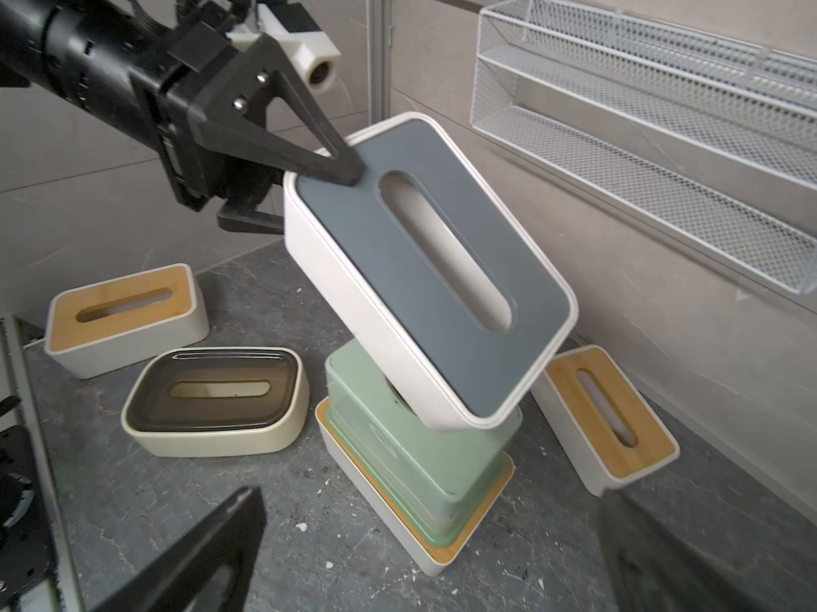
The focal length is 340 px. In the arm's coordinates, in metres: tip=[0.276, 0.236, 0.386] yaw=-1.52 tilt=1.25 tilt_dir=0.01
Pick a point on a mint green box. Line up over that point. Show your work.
Mint green box: pixel (438, 470)
Going straight down, the gripper lands: below the picture
Offset right in the picture ≈ 0.023 m
Offset up in the picture ≈ 0.078 m
Picture right, in the arm's axes = (cos(yaw), sin(yaw)) = (cos(-1.52), sin(-1.52)) = (0.051, -0.999)
Picture up, in the arm's axes = (-sin(yaw), cos(yaw)) = (0.999, 0.051)
Move = offset right × picture right + offset up × picture up = 0.023 × (0.051, -0.999) + 0.078 × (0.999, 0.051) = (0.079, -0.019) m
Target = tip + move = (0.276, 0.236) + (0.079, -0.019) = (0.355, 0.217) m
Distance to move = √(0.079² + (-0.019)²) = 0.081 m
Lined up already (within 0.02 m)? 0.081 ≥ 0.02, so no
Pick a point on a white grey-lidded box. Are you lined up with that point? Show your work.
White grey-lidded box: pixel (410, 246)
Going straight down, the gripper lands: below the picture
Offset right in the picture ≈ -0.015 m
Offset up in the picture ≈ 0.133 m
Picture right, in the arm's axes = (cos(yaw), sin(yaw)) = (cos(-1.52), sin(-1.52)) = (0.051, -0.999)
Picture up, in the arm's axes = (-sin(yaw), cos(yaw)) = (0.999, 0.051)
Move = offset right × picture right + offset up × picture up = -0.015 × (0.051, -0.999) + 0.133 × (0.999, 0.051) = (0.132, 0.022) m
Target = tip + move = (0.276, 0.236) + (0.132, 0.022) = (0.408, 0.258) m
Distance to move = √(0.132² + 0.022²) = 0.134 m
Lined up (within 0.02 m)? 0.134 ≥ 0.02, so no
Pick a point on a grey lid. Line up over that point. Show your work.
Grey lid: pixel (482, 361)
Going straight down, the gripper lands: below the picture
Offset right in the picture ≈ 0.031 m
Offset up in the picture ≈ 0.088 m
Picture right, in the arm's axes = (cos(yaw), sin(yaw)) = (cos(-1.52), sin(-1.52)) = (0.051, -0.999)
Picture up, in the arm's axes = (-sin(yaw), cos(yaw)) = (0.999, 0.051)
Move = offset right × picture right + offset up × picture up = 0.031 × (0.051, -0.999) + 0.088 × (0.999, 0.051) = (0.089, -0.026) m
Target = tip + move = (0.276, 0.236) + (0.089, -0.026) = (0.365, 0.210) m
Distance to move = √(0.089² + (-0.026)²) = 0.093 m
Lined up already (within 0.02 m)? 0.093 ≥ 0.02, so no
